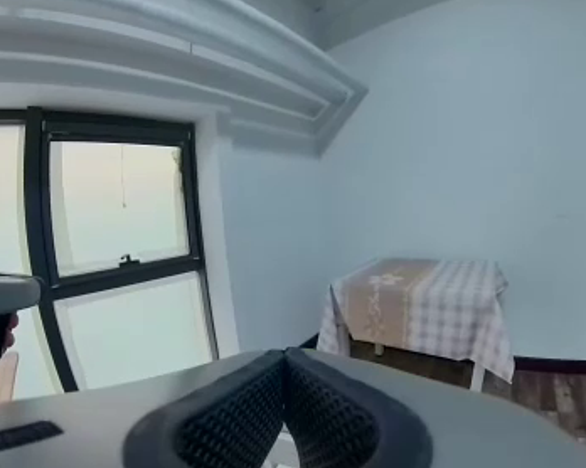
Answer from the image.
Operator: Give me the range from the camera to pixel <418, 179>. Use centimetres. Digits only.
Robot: 158.4
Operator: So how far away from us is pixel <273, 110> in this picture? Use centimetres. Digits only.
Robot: 171.3
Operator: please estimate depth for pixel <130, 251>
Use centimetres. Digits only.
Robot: 128.0
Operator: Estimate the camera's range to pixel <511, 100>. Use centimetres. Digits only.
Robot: 112.5
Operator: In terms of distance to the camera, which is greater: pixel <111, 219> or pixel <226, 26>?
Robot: pixel <111, 219>
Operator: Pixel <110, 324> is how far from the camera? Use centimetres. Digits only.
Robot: 117.0
